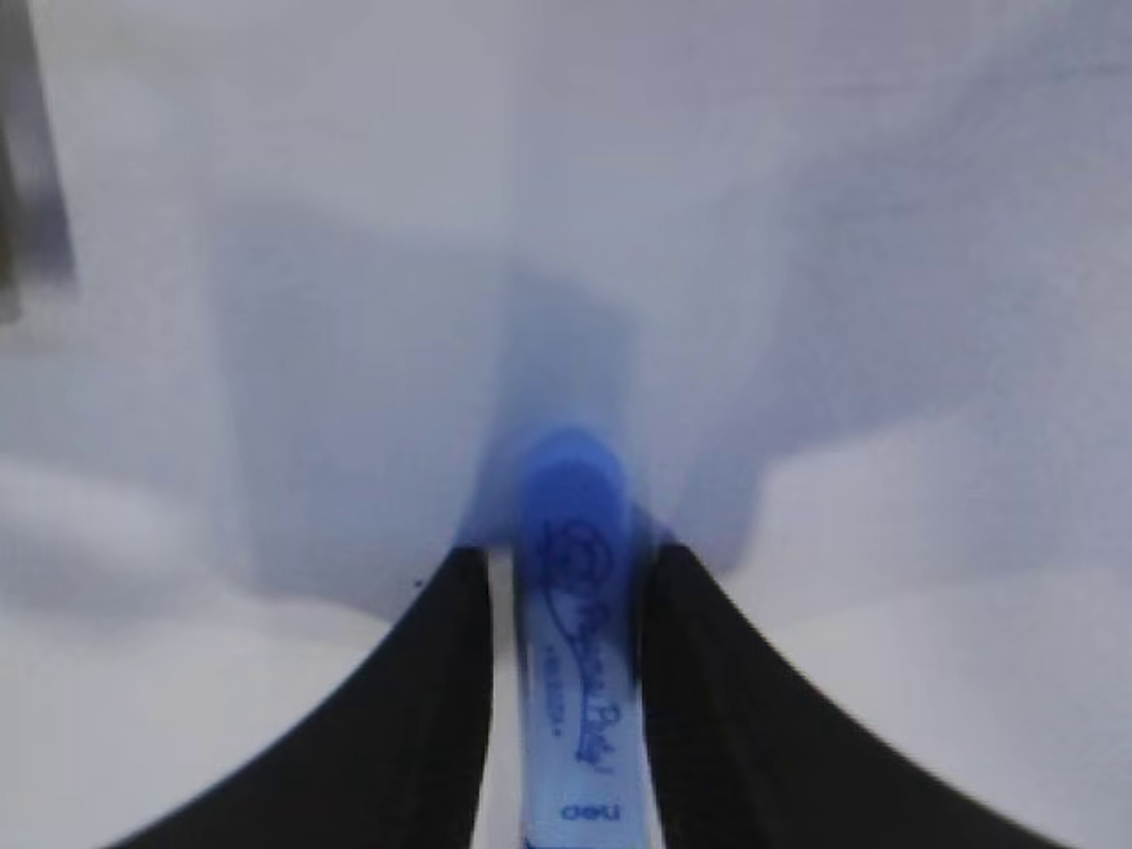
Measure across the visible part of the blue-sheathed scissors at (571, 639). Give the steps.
Actual size ~ 1.4 cm
Edge pixels: (518, 640), (630, 638)
Size in pixels = sqrt((630 - 518)**2 + (640 - 638)**2) = 112 px
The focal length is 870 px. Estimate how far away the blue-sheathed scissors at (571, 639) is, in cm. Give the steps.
Distance = focal length * actual size / size in pixels = 870 * 1.4 / 112 = 10.9 cm
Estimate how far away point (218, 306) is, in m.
0.100
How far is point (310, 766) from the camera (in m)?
0.070
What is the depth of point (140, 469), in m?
0.109
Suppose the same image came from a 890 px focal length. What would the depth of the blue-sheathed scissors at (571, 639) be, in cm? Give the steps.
Distance = focal length * actual size / size in pixels = 890 * 1.4 / 112 = 11.1 cm
